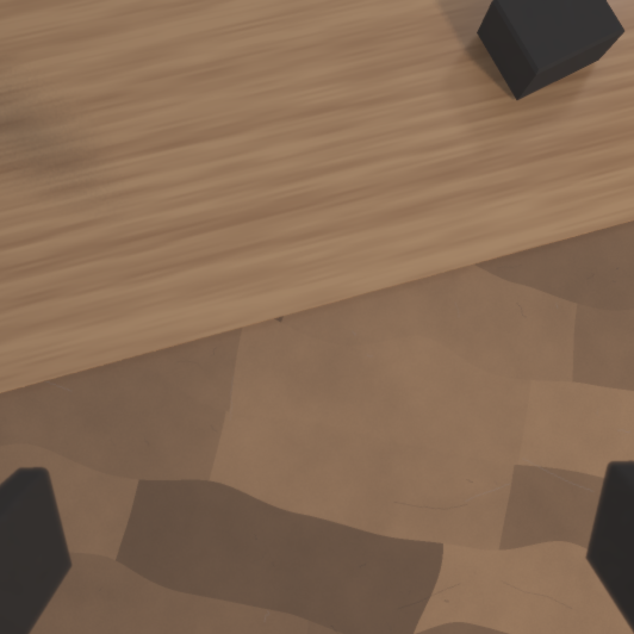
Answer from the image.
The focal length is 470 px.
- Horizontal and vertical move so the jaws point at the block (centimeters)?
= right by 10.2 / up by 11.4
- What's the remaining forward stroke to the block (centimeters)?
= 18.1
- In which direction and by how much should the end effector translate sideways to align with the point at 192,115 (centimeters)?
= left by 6.7
- to get to the point at 293,600, which way does the gripper go and how far on each axis
[centimeters]
= left by 1.7 / down by 12.6 / forward by 8.6
